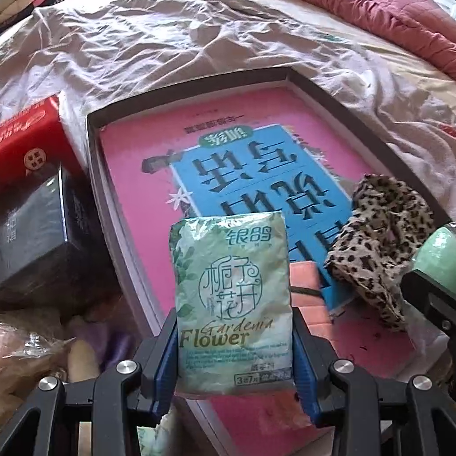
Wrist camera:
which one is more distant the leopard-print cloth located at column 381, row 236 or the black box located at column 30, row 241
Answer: leopard-print cloth
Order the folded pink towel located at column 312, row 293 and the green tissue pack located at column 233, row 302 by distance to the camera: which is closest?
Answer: green tissue pack
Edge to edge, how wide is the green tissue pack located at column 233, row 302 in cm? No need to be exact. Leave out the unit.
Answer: 4
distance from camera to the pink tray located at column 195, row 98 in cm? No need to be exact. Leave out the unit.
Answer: 24
